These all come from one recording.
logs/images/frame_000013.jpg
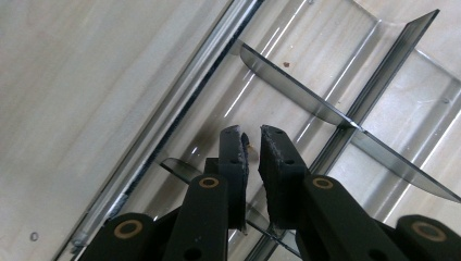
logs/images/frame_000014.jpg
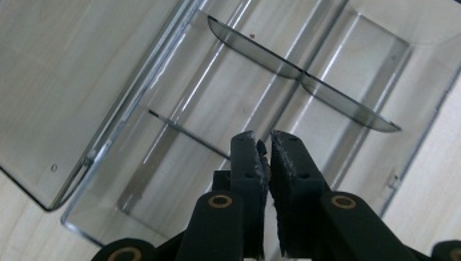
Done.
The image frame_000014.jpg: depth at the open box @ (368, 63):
178 millimetres
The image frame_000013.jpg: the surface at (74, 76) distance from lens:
118 millimetres
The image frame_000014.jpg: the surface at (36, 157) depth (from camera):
175 millimetres
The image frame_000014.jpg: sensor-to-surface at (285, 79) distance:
176 millimetres
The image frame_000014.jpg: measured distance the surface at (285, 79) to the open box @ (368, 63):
54 millimetres
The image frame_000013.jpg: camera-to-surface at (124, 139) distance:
120 millimetres
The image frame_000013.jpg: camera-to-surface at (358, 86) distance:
125 millimetres
